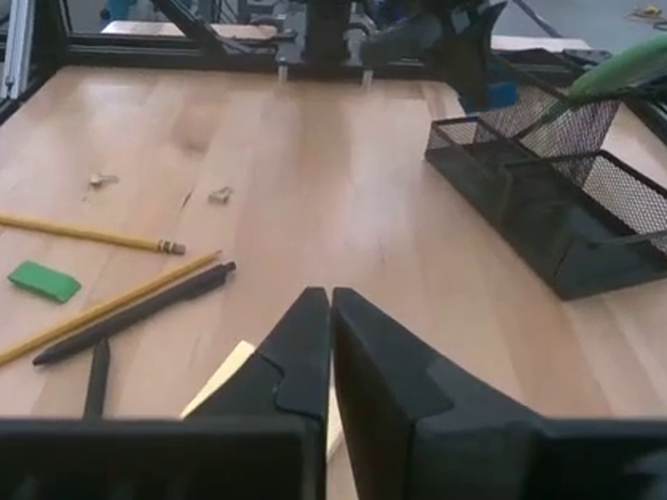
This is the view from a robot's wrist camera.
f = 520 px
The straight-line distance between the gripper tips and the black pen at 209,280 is 0.26 m.
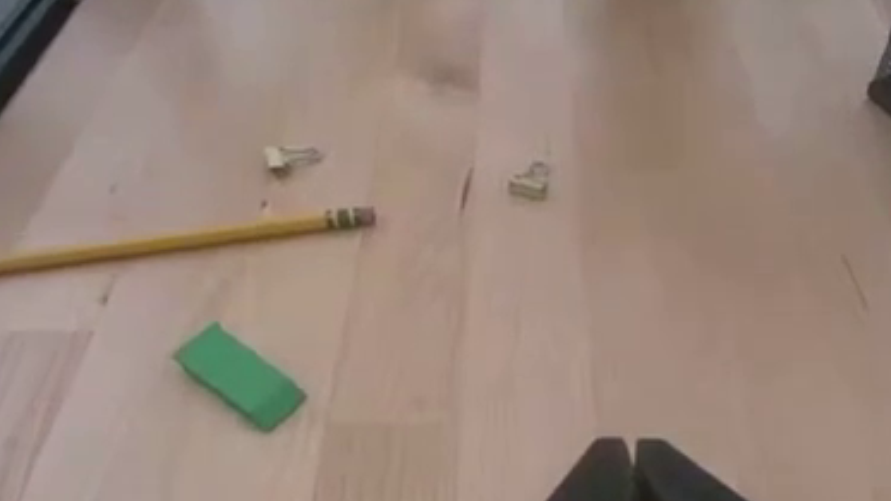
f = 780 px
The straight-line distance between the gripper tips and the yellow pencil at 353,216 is 0.26 m.
